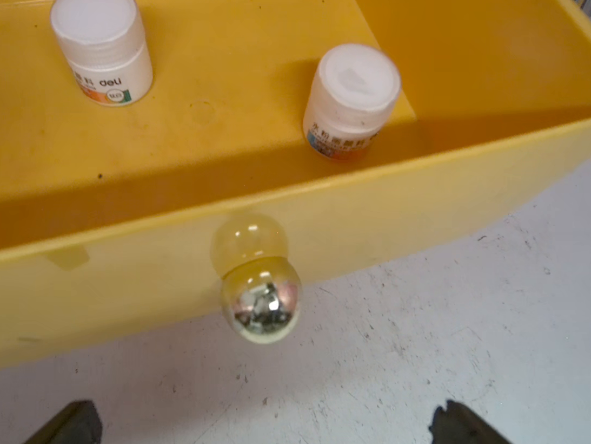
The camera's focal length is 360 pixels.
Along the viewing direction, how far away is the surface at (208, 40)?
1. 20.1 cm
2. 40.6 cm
1
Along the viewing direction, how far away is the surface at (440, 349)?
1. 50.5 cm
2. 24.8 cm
2
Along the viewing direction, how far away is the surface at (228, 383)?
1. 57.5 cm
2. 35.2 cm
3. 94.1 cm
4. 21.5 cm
4
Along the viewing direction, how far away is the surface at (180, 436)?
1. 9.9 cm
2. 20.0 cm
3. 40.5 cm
2
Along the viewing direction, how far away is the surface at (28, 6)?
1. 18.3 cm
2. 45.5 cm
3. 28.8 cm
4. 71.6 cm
1
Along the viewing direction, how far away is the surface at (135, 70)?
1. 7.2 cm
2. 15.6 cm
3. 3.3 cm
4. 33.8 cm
2
